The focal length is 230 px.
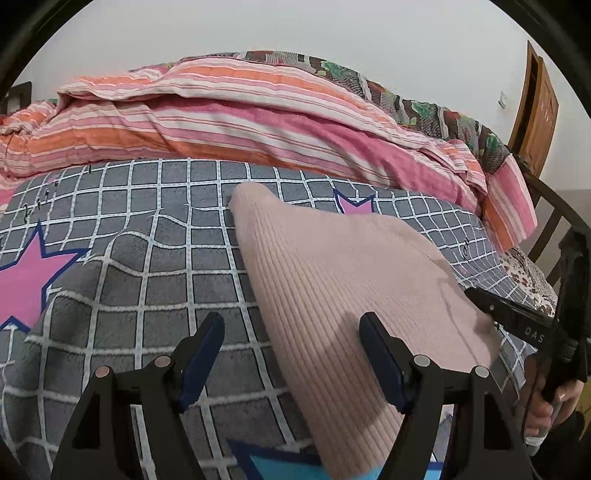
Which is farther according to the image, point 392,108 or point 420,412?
point 392,108

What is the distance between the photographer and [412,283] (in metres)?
0.159

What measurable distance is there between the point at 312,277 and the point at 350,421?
0.087 m

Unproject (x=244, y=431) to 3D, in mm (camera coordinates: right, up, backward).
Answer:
(-27, -99, -98)

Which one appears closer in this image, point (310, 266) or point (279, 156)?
point (310, 266)

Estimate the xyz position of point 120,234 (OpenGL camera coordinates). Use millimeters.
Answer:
(-164, 21, -171)

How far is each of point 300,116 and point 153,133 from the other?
0.782 feet

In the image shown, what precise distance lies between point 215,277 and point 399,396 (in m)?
0.171

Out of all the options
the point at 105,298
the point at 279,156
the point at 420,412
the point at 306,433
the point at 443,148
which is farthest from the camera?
the point at 443,148

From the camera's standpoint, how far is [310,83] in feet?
1.067

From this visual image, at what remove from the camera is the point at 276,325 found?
132 millimetres

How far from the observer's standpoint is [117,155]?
265mm

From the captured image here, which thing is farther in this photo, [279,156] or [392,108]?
[392,108]

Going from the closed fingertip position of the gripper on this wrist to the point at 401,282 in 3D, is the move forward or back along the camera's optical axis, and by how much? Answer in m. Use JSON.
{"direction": "forward", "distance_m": 0.027}

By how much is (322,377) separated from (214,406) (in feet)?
0.219

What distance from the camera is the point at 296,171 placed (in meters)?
0.337

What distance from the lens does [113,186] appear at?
0.744 ft

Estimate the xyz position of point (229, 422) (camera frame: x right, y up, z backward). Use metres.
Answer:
(-0.036, -0.095, -0.100)

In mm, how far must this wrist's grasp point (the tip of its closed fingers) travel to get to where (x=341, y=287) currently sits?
35

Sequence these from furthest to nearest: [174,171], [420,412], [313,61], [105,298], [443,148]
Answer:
[443,148] > [313,61] > [174,171] > [105,298] > [420,412]

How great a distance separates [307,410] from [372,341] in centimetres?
5.3

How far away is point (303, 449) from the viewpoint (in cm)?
9.5

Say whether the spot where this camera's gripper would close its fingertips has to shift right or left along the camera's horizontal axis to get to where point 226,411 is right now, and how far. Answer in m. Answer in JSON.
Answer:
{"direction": "left", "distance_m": 0.038}

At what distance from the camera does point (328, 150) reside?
0.356 meters

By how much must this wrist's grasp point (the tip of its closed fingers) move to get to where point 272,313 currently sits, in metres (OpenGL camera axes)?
(-0.012, 0.000, -0.006)

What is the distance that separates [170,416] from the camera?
47 mm

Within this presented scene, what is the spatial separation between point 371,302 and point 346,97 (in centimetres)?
39.6
